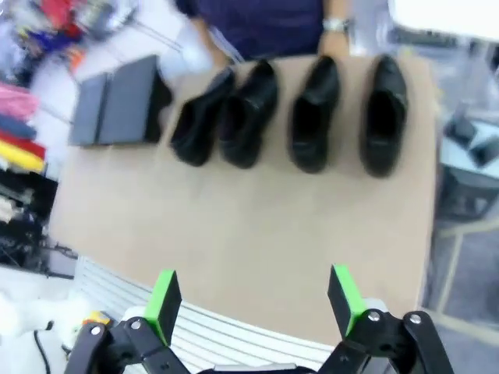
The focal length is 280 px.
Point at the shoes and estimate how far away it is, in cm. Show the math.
Position in the image: (313, 113)
Opposite edges: (293, 109), (332, 116)
Size in pixels = √((332 − 293)² + (116 − 109)²) = 40 px
Actual size ≈ 6.9 cm
Distance from the camera = focal length × actual size / size in pixels = 280 × 6.9 / 40 = 48.3 cm
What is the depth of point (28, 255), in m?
2.643
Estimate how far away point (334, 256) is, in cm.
46.6
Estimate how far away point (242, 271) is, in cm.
53.0
